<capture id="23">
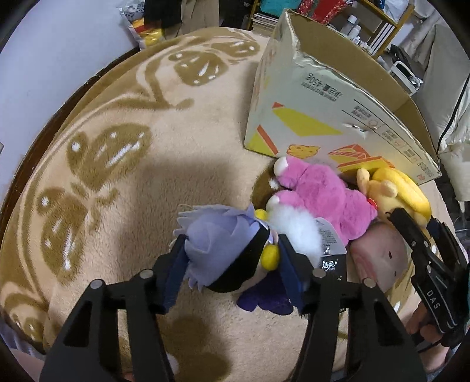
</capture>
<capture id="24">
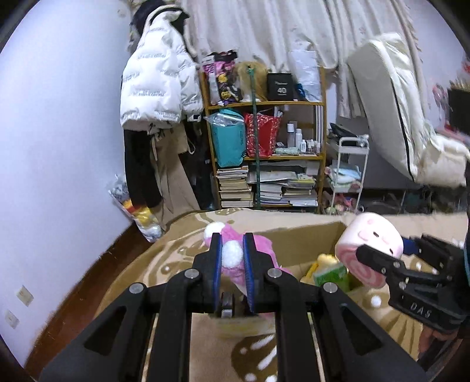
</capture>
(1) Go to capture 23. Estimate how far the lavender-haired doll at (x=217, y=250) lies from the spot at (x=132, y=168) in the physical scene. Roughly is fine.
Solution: roughly 0.12 m
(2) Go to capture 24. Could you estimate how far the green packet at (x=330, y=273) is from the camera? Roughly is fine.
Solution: roughly 0.22 m
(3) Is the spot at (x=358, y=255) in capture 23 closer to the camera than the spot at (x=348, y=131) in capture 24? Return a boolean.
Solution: true
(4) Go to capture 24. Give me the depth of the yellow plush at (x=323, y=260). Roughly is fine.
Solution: roughly 0.28 m
